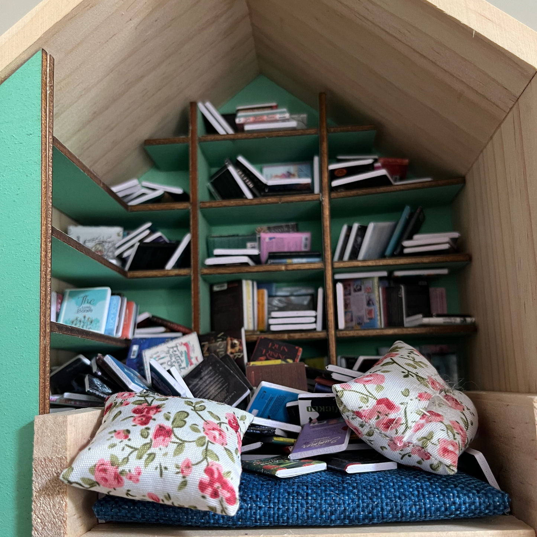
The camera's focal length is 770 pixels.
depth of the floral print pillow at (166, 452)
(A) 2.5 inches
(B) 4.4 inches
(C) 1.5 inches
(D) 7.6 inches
D
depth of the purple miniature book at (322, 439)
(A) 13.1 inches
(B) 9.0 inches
B
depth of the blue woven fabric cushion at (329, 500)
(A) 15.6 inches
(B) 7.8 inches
B
